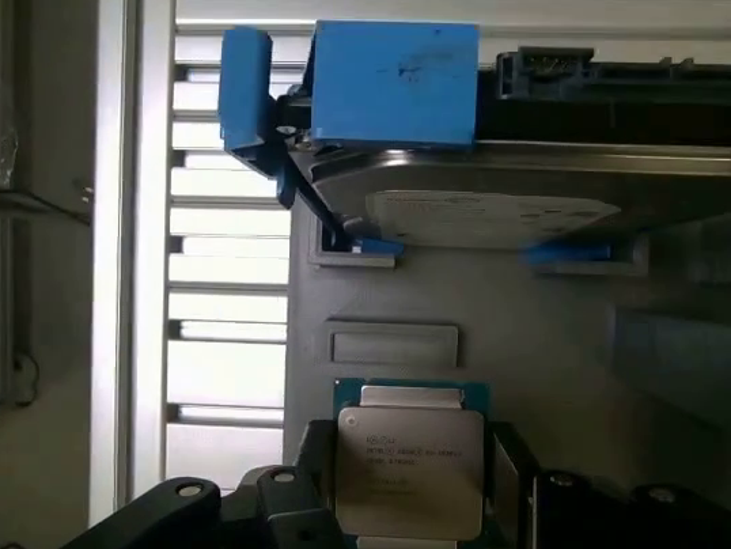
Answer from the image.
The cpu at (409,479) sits one hundred thirty-seven millimetres from the camera.
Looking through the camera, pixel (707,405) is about one hundred sixty millimetres away.
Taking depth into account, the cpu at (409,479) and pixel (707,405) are ninety-six millimetres apart.
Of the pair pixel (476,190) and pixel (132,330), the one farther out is pixel (132,330).
